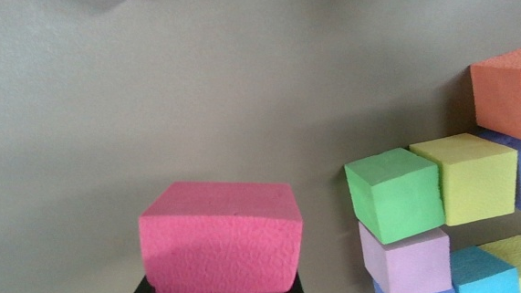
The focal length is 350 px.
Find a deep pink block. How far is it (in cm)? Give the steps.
Pixel: (221, 241)
Endpoints: (146, 272), (294, 276)
Size in the image = sqrt((294 - 146)**2 + (276 - 272)**2) = 148 px
Physical size ~ 5.6 cm
Distance = focal length * physical size / size in the image = 350 * 5.6 / 148 = 13.2 cm
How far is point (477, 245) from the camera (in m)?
0.39
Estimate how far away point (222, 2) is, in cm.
29.8
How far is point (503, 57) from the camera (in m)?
0.32
